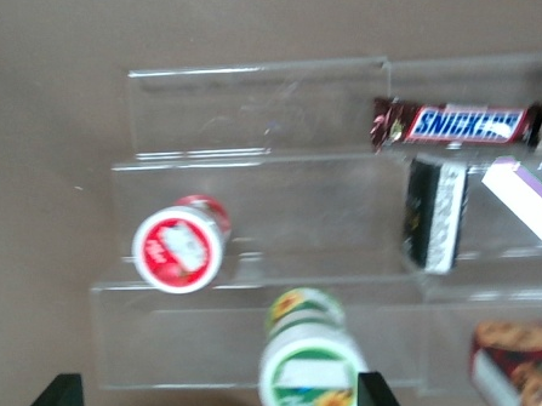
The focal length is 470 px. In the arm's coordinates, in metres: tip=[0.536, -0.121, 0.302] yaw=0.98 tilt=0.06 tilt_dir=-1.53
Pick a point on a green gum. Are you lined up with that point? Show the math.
Green gum: pixel (312, 376)
Spot straight below the gripper: (257, 219)
Offset right in the picture: about 0.035 m
Offset up in the picture: about -0.040 m
Picture right, in the arm's axes = (cos(yaw), sin(yaw)) = (cos(0.98), sin(0.98)) = (0.557, 0.830)
Picture up, in the arm's axes = (-sin(yaw), cos(yaw)) = (-0.830, 0.557)
Move = offset right * picture right + offset up * picture up = 0.035 * (0.557, 0.830) + (-0.040) * (-0.830, 0.557) = (0.053, 0.007) m
New position = tip + move = (0.536, -0.121) + (0.053, 0.007) = (0.589, -0.114) m
Distance to move = sqrt(0.053^2 + 0.007^2) = 0.053 m
Lined up (within 0.02 m)? 0.053 >= 0.02, so no
